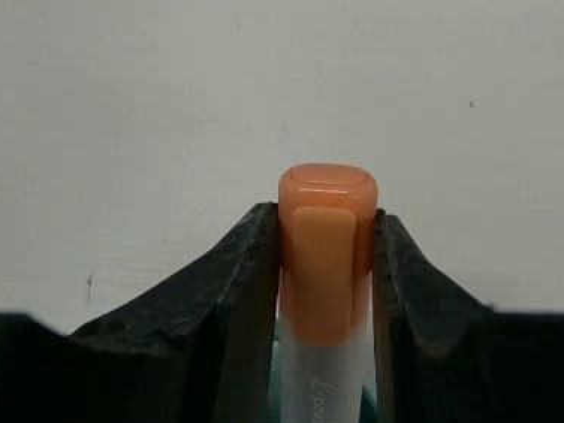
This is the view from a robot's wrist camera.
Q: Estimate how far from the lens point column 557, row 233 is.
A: Depth: 0.301 m.
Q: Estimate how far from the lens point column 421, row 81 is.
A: Depth: 0.331 m.
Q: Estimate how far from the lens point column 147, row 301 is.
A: Depth: 0.093 m.
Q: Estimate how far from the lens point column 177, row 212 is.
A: Depth: 0.313 m.
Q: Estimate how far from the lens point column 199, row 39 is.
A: Depth: 0.345 m.
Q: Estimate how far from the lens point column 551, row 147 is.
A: Depth: 0.315 m.
